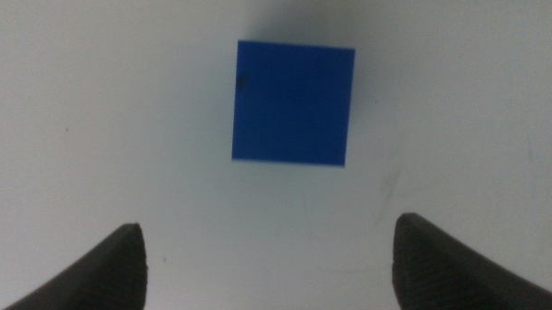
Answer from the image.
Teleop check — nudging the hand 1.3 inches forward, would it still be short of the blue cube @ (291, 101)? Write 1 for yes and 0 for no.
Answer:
1
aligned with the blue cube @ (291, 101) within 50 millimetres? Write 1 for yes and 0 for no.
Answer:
1
